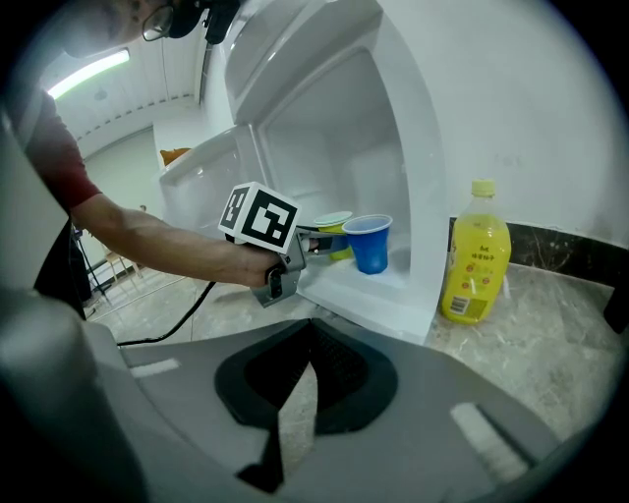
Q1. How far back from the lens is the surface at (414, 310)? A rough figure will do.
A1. 0.17 m

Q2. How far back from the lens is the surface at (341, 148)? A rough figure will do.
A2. 0.31 m

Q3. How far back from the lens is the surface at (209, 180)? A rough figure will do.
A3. 0.31 m

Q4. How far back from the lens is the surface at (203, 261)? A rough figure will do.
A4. 0.16 m

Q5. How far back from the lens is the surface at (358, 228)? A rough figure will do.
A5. 0.25 m

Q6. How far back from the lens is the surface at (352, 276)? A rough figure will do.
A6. 0.25 m

